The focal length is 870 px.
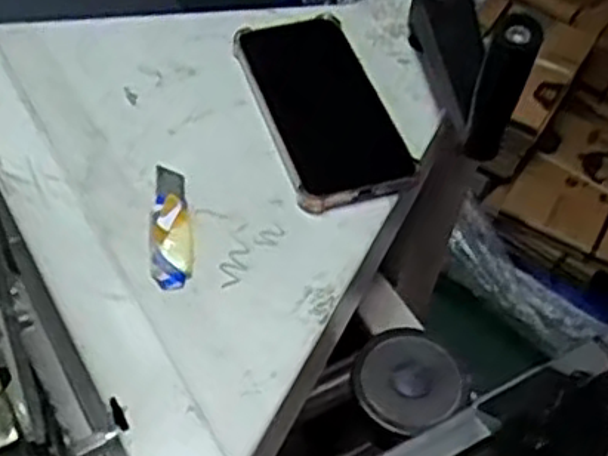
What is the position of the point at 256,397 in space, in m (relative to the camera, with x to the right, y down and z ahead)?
(-0.025, 0.089, 0.456)

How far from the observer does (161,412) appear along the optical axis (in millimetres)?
414

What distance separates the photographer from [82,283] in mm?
457

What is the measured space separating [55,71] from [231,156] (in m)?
0.14

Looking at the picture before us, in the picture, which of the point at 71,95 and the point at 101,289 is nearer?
the point at 101,289

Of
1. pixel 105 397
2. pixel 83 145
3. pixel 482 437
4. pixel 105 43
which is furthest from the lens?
pixel 105 43

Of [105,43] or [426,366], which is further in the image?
[105,43]

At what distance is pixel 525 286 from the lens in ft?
4.66

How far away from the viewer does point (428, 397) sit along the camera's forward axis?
55.7 centimetres

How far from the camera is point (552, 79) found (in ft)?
4.82

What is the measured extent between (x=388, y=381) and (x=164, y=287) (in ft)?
0.53

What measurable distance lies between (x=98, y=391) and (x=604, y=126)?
1.27 meters

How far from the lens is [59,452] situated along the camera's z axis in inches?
16.21

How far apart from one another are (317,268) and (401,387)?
0.353 feet

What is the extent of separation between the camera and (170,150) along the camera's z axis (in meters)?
0.56

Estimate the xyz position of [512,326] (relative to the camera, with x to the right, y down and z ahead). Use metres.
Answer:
(0.344, 0.162, 1.445)

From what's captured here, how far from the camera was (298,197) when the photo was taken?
1.750ft

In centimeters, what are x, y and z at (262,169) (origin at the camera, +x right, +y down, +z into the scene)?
(-2.6, -3.7, 55.3)

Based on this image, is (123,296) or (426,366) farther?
(426,366)

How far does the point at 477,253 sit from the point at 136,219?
40.37 inches

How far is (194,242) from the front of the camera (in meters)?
0.52

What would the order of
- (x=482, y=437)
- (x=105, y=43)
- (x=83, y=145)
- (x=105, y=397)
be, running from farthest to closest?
(x=105, y=43) > (x=83, y=145) > (x=482, y=437) > (x=105, y=397)

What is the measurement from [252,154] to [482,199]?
930mm
